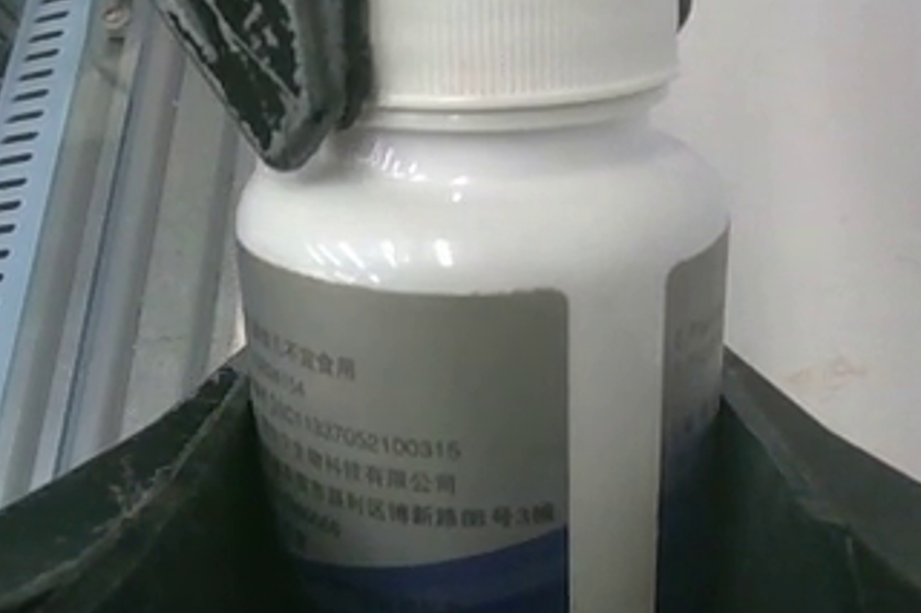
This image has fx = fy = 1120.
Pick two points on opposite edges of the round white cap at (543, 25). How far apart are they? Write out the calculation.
Actual span: about 2.9 cm
Edge pixels: (369, 25), (677, 25)
Span in the image = 677 - 369 = 308 px
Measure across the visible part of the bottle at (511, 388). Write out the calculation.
Actual span: about 4.6 cm
Edge pixels: (254, 388), (718, 388)
Span in the image = 718 - 254 = 464 px
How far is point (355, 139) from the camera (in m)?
0.102
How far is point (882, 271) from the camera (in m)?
0.352
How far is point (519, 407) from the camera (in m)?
0.098
